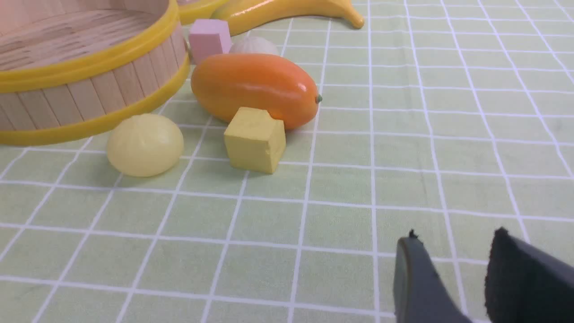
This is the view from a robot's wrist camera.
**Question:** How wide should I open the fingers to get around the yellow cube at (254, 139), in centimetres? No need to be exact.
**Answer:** Approximately 5cm.

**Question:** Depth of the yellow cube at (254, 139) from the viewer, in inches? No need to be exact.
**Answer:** Approximately 12in.

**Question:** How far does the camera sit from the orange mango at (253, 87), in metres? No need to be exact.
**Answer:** Approximately 0.32m.

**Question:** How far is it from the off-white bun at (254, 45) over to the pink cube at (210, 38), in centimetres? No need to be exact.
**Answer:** Approximately 7cm.

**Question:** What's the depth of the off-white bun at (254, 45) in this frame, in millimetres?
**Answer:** Approximately 376mm.

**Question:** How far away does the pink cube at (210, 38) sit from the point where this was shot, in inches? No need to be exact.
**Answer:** Approximately 16in.

